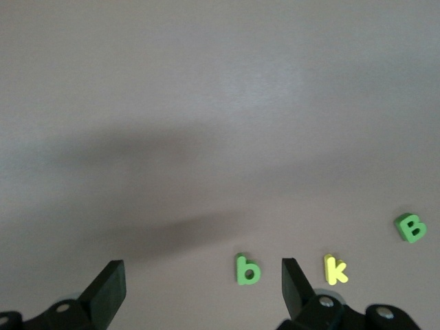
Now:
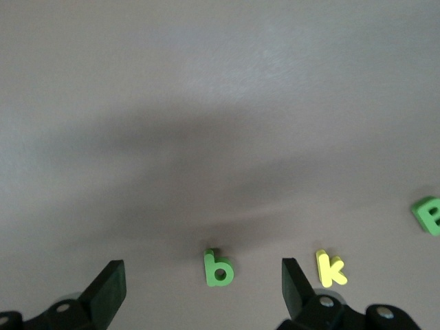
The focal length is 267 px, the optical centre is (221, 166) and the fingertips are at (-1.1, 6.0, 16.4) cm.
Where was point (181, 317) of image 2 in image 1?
[211, 314]
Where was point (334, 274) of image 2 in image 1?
[338, 274]
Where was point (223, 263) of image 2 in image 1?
[253, 264]
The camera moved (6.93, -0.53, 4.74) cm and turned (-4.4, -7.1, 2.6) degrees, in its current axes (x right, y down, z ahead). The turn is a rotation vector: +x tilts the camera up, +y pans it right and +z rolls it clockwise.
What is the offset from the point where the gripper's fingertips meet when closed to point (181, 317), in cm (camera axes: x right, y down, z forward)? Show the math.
Same point in image 1: (211, 314)
Lens distortion: small
Corrected for the turn = (211, 314) rotated by (4.4, 7.1, -2.6) degrees = (250, 288)
Parallax in x = 250 - 181 = 69 px
Pixels from centre = 250 - 221 = 29 px
Depth = (focal length × move right - pixels from centre × move ahead) / parallax = (267 × 6.93 - 29 × 4.74) / 69 = (1850.31 - 137.46) / 69 = 1712.85 / 69 = 24.8 cm
Right of the camera ≈ -3.7 cm
Down from the camera ≈ 14.3 cm
Offset = (right, down, depth) - fingertips = (-3.7, 14.3, 24.8) - (-1.1, 6.0, 16.4) = (-2.6, 8.3, 8.4) cm
Is that point where the fingertips would close? no
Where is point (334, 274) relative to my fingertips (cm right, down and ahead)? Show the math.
Same point in image 1: (338, 274)
Lens distortion: small
Corrected for the turn = (338, 274) rotated by (4.4, 7.1, -2.6) degrees = (381, 251)
Parallax in x = 381 - 334 = 47 px
Pixels from centre = 381 - 221 = 160 px
Depth = (focal length × move right - pixels from centre × move ahead) / parallax = (267 × 6.93 - 160 × 4.74) / 47 = (1850.31 - 758.4) / 47 = 1091.91 / 47 = 23.2 cm
Right of the camera = (x - centre x) × depth / focal length = (334 - 221) × 23.2 / 267 = 9.8 cm
Down from the camera = (y - centre y) × depth / focal length = (274 - 166) × 23.2 / 267 = 9.4 cm
Offset = (right, down, depth) - fingertips = (9.8, 9.4, 23.2) - (-1.1, 6.0, 16.4) = (10.9, 3.4, 6.8) cm
Is that point where the fingertips would close? no
